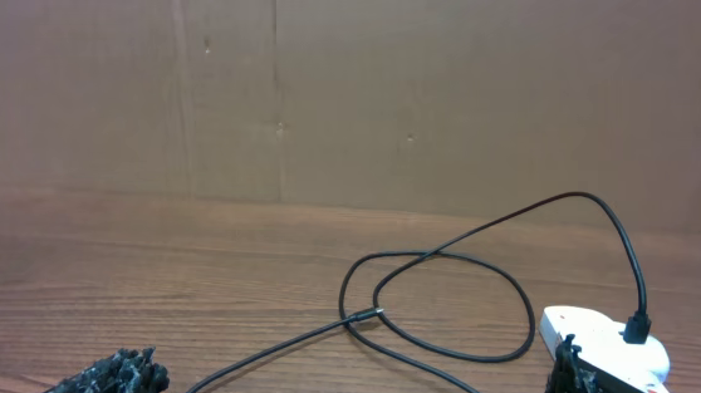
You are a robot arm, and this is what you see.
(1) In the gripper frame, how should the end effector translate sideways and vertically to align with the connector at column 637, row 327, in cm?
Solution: 20 right; 11 down
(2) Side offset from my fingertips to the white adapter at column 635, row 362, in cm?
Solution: 19 right
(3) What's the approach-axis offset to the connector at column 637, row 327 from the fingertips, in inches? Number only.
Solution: 6
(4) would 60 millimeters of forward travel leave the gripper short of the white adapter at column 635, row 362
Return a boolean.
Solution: True
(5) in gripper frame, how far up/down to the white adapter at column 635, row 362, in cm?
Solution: 13 down
